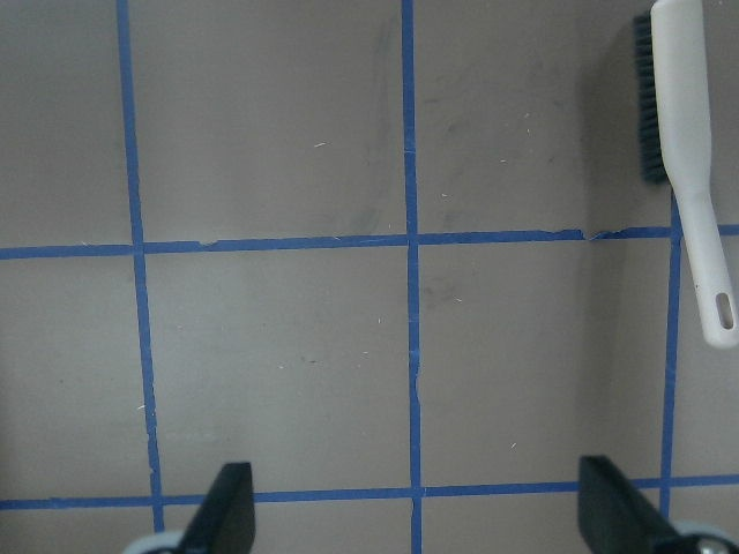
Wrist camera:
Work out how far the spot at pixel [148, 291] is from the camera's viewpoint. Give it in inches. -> 18.9 in.
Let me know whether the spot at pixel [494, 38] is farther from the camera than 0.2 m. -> Yep.
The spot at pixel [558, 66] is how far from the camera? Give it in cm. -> 46.0 cm.
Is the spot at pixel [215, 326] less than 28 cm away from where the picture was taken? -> Nope.
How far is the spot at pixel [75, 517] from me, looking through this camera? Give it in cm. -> 50.7 cm.
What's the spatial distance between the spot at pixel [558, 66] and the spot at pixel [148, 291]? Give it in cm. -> 41.0 cm.
